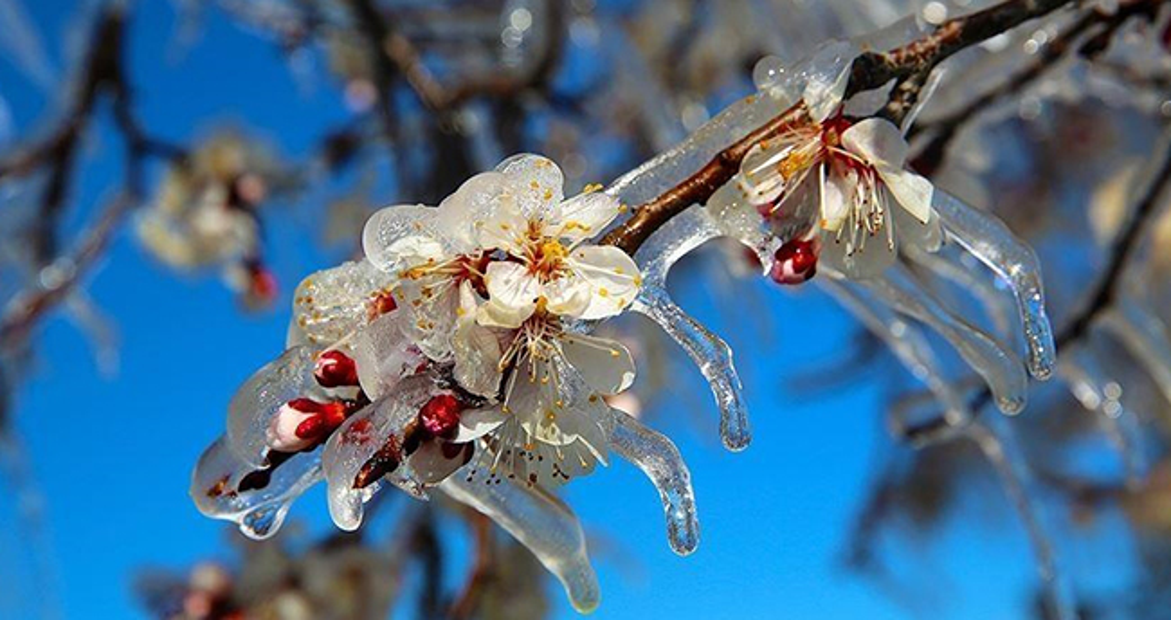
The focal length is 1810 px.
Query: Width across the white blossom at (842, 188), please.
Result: 2.6 centimeters
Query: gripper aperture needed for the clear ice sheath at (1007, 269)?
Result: 0.6 centimeters
